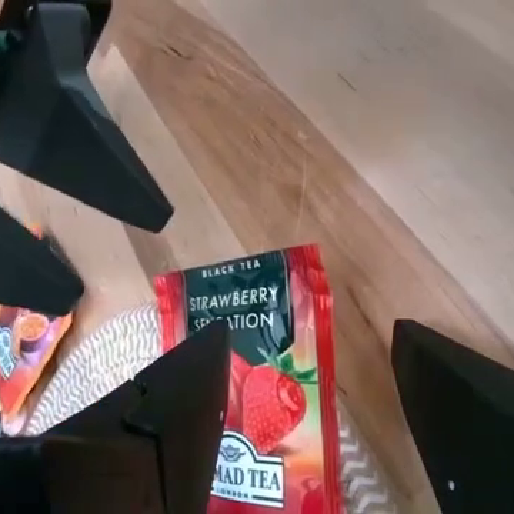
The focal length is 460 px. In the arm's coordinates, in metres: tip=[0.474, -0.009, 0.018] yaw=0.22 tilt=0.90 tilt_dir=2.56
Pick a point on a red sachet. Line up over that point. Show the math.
Red sachet: at (264, 374)
Spot straight below the gripper: (335, 335)
Offset right in the picture: about -0.018 m
Offset up in the picture: about -0.009 m
Picture right, in the arm's axes = (cos(yaw), sin(yaw)) = (cos(0.22), sin(0.22)) = (0.976, 0.218)
Picture up, in the arm's axes = (-sin(yaw), cos(yaw)) = (-0.218, 0.976)
Move = offset right * picture right + offset up * picture up = -0.018 * (0.976, 0.218) + (-0.009) * (-0.218, 0.976) = (-0.016, -0.013) m
Target = tip + move = (0.474, -0.009) + (-0.016, -0.013) = (0.458, -0.022) m
Length of the move = sqrt((-0.016)^2 + (-0.013)^2) = 0.021 m
Lined up already (within 0.02 m)? 0.021 >= 0.02, so no
